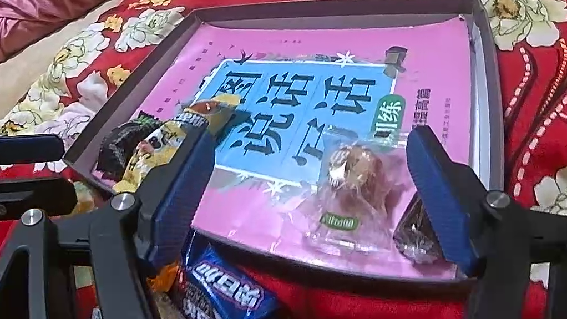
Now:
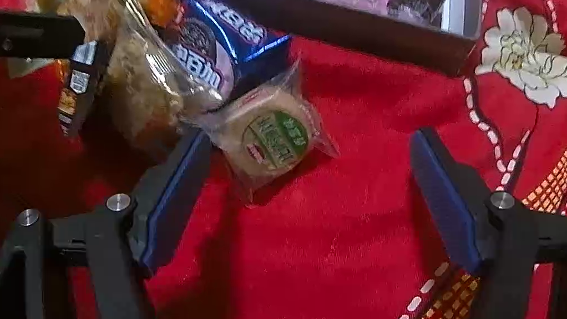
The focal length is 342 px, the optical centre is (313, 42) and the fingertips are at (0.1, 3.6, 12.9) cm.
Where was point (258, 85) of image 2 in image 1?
out of view
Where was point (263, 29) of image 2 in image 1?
[260, 288]
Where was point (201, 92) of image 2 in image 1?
out of view
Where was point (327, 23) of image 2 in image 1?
[325, 277]
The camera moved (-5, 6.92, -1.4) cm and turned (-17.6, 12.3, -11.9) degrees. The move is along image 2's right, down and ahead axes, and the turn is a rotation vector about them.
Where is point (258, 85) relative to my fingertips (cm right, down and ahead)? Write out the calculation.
In image 1: out of view, so can't triangulate
Depth by eye: about 14.2 cm
Right of the camera = (x - centre x) * depth / focal length = (258 - 313) * 14.2 / 342 = -2.3 cm
Down from the camera = (y - centre y) * depth / focal length = (85 - 42) * 14.2 / 342 = 1.8 cm
From the fingertips = (right, down, depth) - fingertips = (-2.3, 1.8, 14.2) - (0.1, 3.6, 12.9) = (-2.4, -1.8, 1.3) cm
Would the fingertips close on that exact spot? no
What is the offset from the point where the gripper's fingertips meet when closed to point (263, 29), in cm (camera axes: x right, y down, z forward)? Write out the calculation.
In image 1: (260, 288)
Lens distortion: too large to triangulate
Depth by eye: about 15.9 cm
Right of the camera = (x - centre x) * depth / focal length = (263 - 313) * 15.9 / 342 = -2.3 cm
Down from the camera = (y - centre y) * depth / focal length = (29 - 42) * 15.9 / 342 = -0.6 cm
From the fingertips = (right, down, depth) - fingertips = (-2.3, -0.6, 15.9) - (0.1, 3.6, 12.9) = (-2.4, -4.2, 3.0) cm
Would the fingertips close on that exact spot? no
